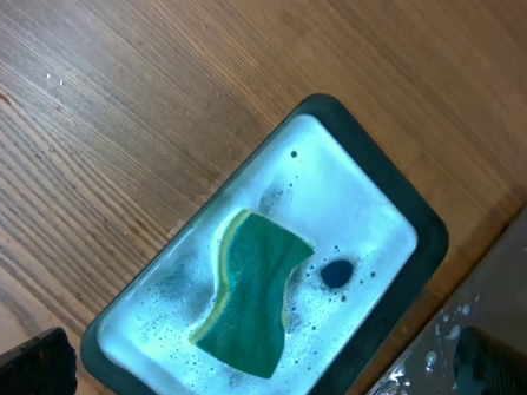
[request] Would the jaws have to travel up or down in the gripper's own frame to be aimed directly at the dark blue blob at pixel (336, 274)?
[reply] To aim directly at the dark blue blob at pixel (336, 274), the end effector must shift, in its own frame, down.
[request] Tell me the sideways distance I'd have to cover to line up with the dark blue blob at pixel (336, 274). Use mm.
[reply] 64 millimeters to the right to line up with the dark blue blob at pixel (336, 274).
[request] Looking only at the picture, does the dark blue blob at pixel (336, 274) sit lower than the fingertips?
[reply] No.
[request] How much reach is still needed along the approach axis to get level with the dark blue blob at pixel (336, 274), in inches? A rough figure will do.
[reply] Approx. 8 inches.
